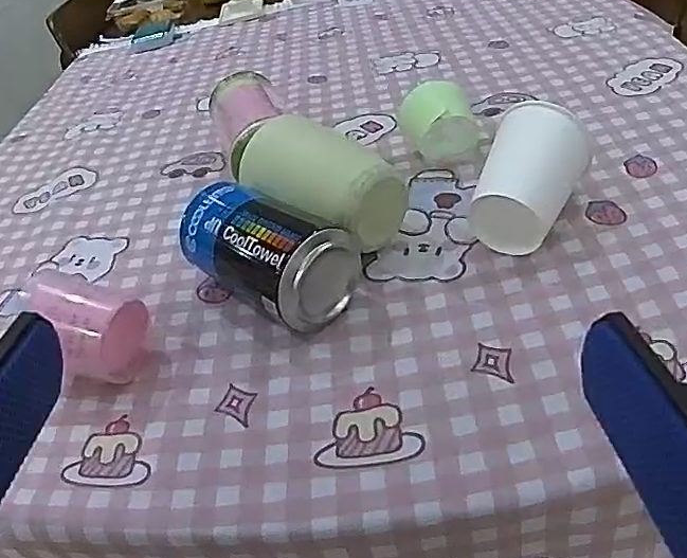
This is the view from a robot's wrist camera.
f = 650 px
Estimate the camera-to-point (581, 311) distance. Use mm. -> 368
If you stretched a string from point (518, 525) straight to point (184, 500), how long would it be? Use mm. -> 163
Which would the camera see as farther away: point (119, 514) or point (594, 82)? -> point (594, 82)
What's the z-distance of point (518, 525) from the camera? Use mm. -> 291
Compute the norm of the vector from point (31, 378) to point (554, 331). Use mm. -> 310
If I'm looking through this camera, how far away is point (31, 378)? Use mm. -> 103
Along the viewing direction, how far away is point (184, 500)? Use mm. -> 318
